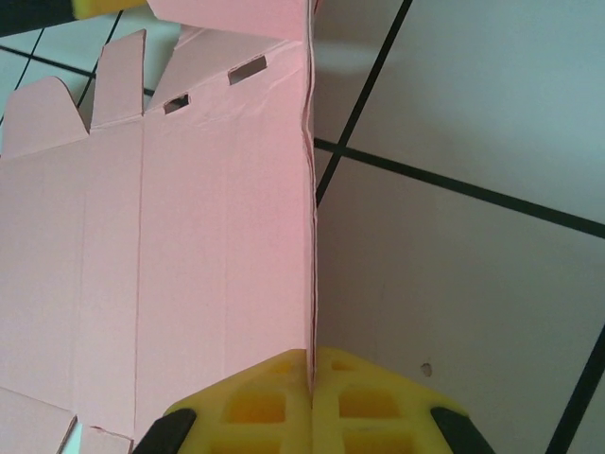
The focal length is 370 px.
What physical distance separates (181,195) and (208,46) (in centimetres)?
6.6

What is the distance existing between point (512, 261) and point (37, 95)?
27.1 centimetres

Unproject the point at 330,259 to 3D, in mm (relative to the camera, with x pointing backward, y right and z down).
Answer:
(-141, 11, 11)

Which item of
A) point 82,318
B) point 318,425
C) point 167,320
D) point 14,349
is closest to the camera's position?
point 318,425

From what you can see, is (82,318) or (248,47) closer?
(248,47)

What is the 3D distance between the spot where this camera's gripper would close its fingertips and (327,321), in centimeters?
4.4

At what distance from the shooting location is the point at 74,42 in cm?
27.1

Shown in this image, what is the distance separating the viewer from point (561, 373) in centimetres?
10.2

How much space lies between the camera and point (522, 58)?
124 mm

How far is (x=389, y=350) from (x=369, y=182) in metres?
0.060

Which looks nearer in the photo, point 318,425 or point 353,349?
point 318,425

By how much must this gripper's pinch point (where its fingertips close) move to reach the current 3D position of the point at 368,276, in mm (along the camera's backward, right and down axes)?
(-40, 21, -18)

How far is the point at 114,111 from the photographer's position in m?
0.192

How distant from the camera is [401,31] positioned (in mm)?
147

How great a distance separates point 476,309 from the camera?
11.5 cm

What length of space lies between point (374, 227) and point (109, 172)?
13.4 cm

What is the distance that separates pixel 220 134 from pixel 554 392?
0.139m

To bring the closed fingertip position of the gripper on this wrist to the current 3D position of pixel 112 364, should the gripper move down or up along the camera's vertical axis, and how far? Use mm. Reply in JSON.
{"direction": "down", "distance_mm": 24}

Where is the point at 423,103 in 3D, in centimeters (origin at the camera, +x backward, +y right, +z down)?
(-13.6, 4.5, -4.7)

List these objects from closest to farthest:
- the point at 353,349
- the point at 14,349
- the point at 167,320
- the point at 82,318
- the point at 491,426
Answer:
the point at 491,426 → the point at 353,349 → the point at 167,320 → the point at 82,318 → the point at 14,349

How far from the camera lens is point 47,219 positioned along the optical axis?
0.671 ft

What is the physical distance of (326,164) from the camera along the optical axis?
15.0 centimetres

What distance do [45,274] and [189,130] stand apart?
0.388 feet

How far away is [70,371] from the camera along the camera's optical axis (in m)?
0.177

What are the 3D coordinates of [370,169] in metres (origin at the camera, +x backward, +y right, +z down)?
(-0.141, 0.026, -0.023)

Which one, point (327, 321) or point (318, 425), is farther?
point (327, 321)

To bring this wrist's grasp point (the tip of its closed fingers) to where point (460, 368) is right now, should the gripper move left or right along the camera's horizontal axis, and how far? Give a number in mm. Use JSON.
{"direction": "right", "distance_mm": 46}
